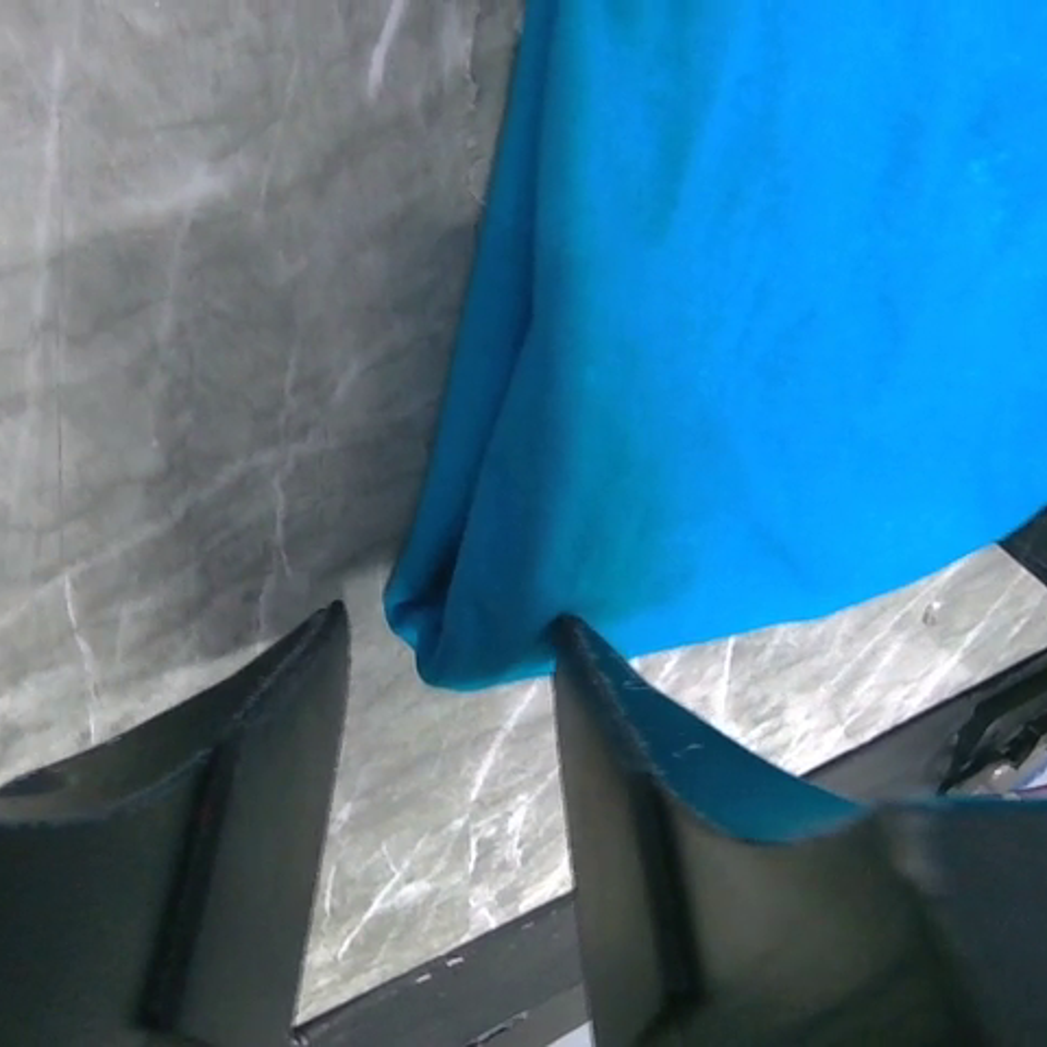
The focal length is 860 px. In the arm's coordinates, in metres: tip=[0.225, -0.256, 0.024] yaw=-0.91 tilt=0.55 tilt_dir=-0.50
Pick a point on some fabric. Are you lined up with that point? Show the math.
Fabric: at (827, 293)
Where the gripper would land: (442, 620)
Error right in the picture ≈ 0.079 m
Error up in the picture ≈ 0.043 m
Picture right, in the arm's axes = (cos(yaw), sin(yaw)) = (cos(-0.91), sin(-0.91)) = (0.614, -0.790)
Picture up, in the arm's axes = (-sin(yaw), cos(yaw)) = (0.790, 0.614)
Move = error right · picture right + error up · picture up = 0.079 · (0.614, -0.790) + 0.043 · (0.790, 0.614) = (0.082, -0.036) m
New position = tip + move = (0.225, -0.256) + (0.082, -0.036) = (0.307, -0.292) m
Distance to move = √(0.082² + (-0.036)²) = 0.090 m
Lined up (within 0.02 m)? 0.090 ≥ 0.02, so no
